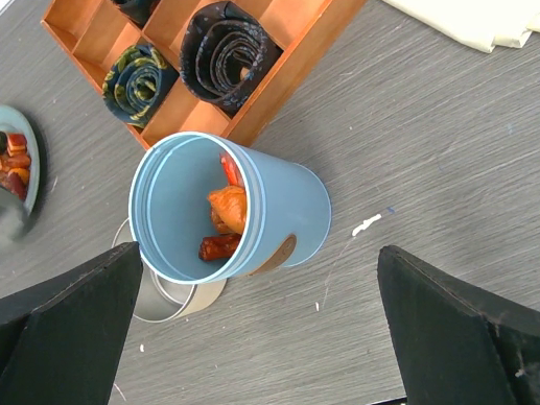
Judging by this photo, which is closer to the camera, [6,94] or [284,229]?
[284,229]

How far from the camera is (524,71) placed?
0.326 meters

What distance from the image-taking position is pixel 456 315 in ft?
0.286

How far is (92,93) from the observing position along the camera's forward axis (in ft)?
1.820

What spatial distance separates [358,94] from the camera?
1.268 ft

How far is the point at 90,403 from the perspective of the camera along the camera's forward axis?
0.355ft

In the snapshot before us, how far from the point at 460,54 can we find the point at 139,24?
34.1 cm

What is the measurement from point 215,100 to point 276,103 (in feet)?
0.214

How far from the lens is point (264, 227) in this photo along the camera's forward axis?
27.2 centimetres

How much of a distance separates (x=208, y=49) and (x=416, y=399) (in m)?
0.372

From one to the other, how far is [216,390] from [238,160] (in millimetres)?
294

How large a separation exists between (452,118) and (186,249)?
0.249 meters

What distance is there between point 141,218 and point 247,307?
17.2cm

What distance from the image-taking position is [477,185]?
1.105ft

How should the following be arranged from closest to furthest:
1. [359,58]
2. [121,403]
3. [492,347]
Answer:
1. [492,347]
2. [359,58]
3. [121,403]

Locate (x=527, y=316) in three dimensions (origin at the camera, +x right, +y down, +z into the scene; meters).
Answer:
(0.051, 0.023, 0.081)

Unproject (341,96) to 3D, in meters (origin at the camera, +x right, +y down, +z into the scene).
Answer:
(0.068, -0.102, 0.394)

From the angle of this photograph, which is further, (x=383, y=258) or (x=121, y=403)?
(x=121, y=403)

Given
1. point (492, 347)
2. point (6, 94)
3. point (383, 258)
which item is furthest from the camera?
point (6, 94)

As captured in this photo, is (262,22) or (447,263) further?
(262,22)

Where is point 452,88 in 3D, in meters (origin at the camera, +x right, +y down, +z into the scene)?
(0.155, -0.097, 0.349)

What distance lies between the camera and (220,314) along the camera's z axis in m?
0.443

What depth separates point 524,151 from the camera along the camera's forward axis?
1.059ft
